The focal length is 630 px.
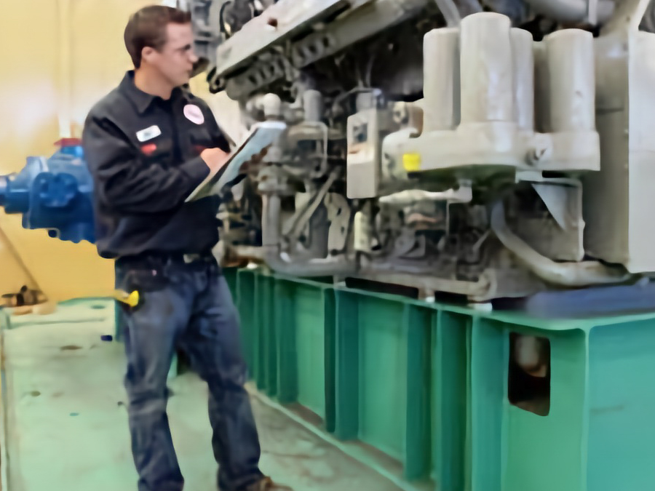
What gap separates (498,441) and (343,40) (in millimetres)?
1106

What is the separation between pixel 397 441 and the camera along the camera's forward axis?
5.90ft

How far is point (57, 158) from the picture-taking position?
1.42 m

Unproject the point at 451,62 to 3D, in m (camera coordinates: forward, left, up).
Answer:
(1.28, -0.25, 0.37)

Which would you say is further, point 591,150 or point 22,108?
point 22,108

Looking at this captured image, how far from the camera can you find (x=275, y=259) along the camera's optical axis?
180cm

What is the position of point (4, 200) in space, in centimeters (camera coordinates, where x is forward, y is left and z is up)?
(149, 74, 10)

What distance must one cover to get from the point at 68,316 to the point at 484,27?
8.42 feet

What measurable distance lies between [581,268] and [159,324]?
0.92 meters

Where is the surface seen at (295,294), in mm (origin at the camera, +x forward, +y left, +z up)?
(2275, 115, -174)

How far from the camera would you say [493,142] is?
1214 mm

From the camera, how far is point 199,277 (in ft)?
4.12

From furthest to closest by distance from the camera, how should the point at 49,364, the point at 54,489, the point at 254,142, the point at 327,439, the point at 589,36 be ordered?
the point at 49,364
the point at 327,439
the point at 54,489
the point at 589,36
the point at 254,142

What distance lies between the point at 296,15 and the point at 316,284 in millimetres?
811

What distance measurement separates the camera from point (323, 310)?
2.02m

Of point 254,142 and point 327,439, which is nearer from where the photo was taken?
point 254,142

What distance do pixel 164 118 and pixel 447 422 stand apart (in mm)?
983

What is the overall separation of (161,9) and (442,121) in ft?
1.87

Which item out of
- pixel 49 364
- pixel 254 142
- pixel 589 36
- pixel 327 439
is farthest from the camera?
pixel 49 364

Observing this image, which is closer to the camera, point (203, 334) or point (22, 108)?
point (203, 334)

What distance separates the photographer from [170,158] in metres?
1.12

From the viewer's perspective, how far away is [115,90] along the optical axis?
115 centimetres

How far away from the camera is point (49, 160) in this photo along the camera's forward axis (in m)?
1.45
